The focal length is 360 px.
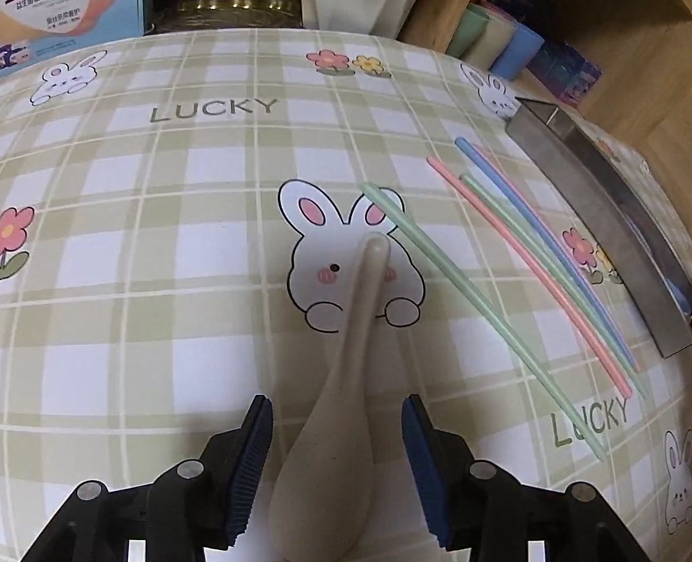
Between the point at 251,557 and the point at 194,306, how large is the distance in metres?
0.11

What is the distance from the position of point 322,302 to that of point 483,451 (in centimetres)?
10.6

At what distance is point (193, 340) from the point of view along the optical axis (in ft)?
0.46

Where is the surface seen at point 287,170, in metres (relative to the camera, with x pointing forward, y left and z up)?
(0.203, 0.034, 0.066)

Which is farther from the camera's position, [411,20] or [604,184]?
[411,20]

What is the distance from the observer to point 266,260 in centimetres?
16.8

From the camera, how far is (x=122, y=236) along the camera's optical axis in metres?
0.15

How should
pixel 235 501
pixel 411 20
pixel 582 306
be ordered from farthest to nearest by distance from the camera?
1. pixel 411 20
2. pixel 582 306
3. pixel 235 501

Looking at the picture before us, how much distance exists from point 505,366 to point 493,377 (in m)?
0.01

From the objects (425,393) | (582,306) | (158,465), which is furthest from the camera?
(582,306)

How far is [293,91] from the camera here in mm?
252

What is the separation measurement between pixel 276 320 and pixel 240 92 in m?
0.19

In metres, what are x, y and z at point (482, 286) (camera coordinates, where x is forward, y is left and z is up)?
(0.196, -0.080, -0.002)

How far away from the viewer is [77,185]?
16.3 centimetres

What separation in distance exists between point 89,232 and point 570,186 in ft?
1.21

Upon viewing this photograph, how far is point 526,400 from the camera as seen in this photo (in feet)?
0.54

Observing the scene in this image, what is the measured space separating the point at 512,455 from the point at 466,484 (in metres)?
0.10

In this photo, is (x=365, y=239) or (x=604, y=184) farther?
(x=604, y=184)

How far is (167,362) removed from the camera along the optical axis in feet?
0.43

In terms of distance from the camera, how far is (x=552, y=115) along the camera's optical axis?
327 mm

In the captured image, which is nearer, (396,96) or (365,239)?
(365,239)

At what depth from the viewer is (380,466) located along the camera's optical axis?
0.434 feet

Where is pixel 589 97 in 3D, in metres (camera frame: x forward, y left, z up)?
(0.526, -0.495, 0.388)
